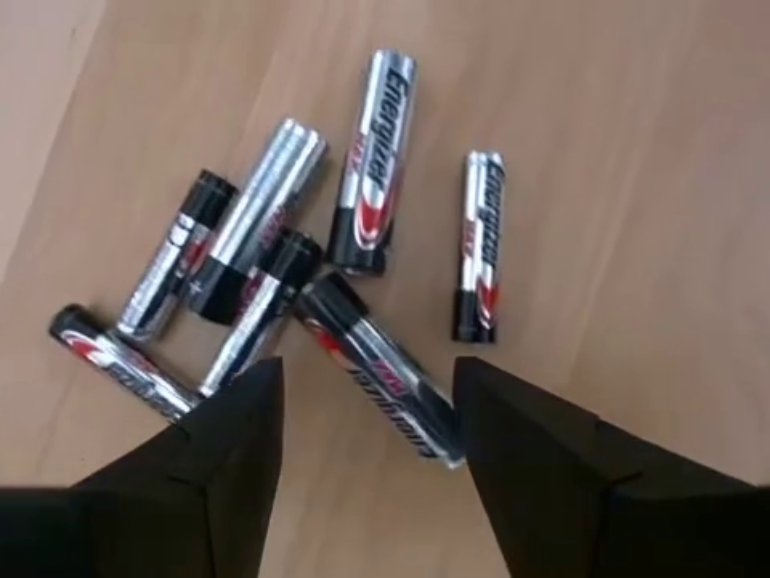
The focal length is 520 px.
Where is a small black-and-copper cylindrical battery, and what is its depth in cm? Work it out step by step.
Pixel: (475, 299)
Endpoints: (474, 342), (483, 152)
Span in the image = √((483 - 474)² + (342 - 152)²) = 190 px
Actual span ≈ 4.3 cm
Depth = focal length × actual span / span in the image = 520 × 4.3 / 190 = 11.8 cm
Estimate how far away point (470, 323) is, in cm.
11.6
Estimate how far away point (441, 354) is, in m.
0.123
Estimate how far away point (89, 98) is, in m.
0.134
